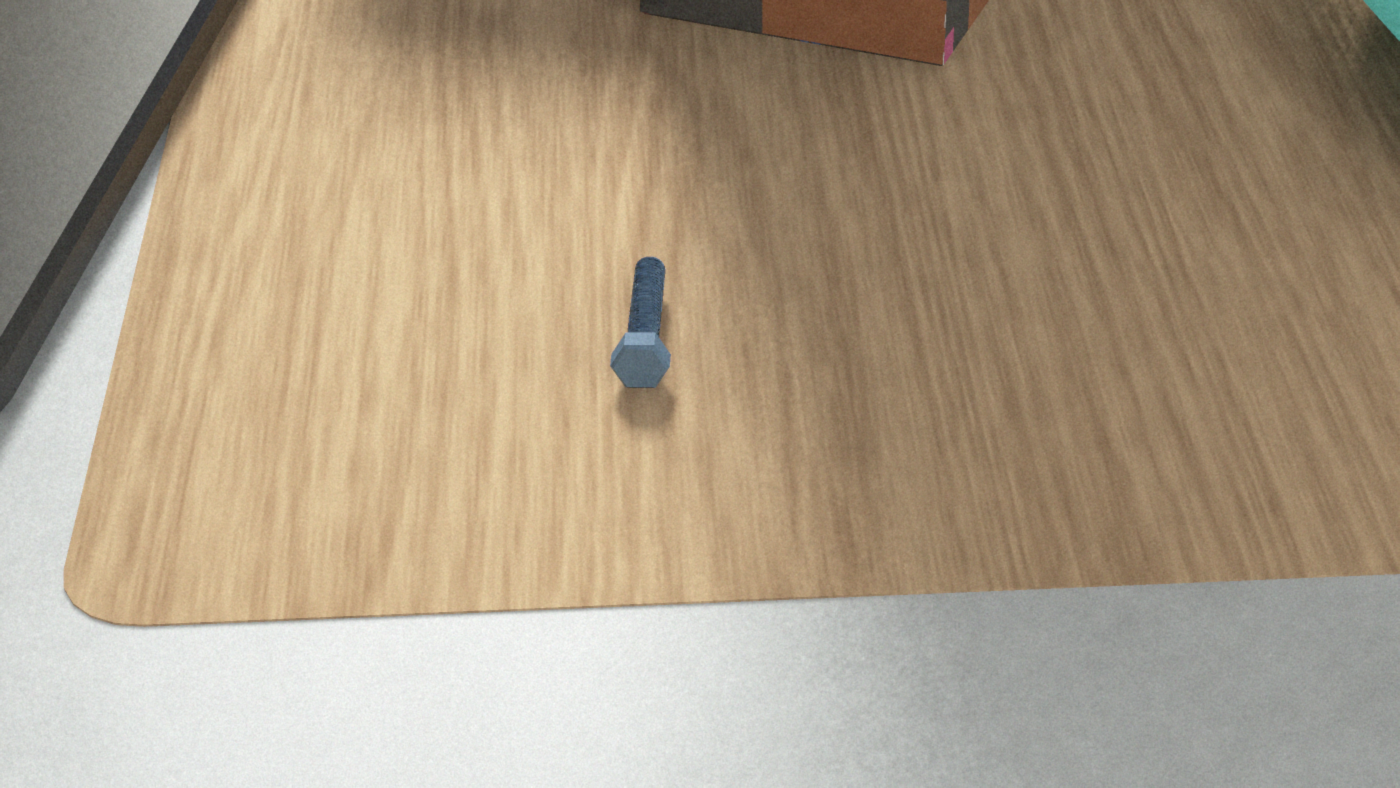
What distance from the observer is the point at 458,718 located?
0.335 m

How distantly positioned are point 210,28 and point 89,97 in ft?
0.124

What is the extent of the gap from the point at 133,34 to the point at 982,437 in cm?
18.2

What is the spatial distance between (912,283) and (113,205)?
13.2 cm

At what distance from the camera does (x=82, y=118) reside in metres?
0.444

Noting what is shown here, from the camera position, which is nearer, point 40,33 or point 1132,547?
point 1132,547

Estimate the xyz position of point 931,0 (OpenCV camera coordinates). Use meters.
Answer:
(0.042, -0.071, 0.469)

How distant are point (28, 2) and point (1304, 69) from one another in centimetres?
23.4

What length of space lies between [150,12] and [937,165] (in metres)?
0.147

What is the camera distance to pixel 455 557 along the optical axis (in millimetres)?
361

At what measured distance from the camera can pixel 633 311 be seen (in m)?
0.401

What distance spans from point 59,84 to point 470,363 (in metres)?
0.106

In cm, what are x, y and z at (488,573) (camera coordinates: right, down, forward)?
(-2.9, 2.5, 35.8)

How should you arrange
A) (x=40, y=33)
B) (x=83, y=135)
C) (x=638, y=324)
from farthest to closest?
(x=40, y=33), (x=83, y=135), (x=638, y=324)

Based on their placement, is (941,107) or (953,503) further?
(941,107)

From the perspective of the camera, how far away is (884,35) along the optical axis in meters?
0.476

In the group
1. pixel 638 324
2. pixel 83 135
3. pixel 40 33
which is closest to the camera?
pixel 638 324

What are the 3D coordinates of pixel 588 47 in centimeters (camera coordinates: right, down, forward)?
(-2.1, -6.4, 48.4)

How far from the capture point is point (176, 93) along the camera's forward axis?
1.518 ft

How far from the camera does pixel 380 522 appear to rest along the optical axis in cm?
36.8

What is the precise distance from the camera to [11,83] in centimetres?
45.5

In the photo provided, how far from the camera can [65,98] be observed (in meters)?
0.450
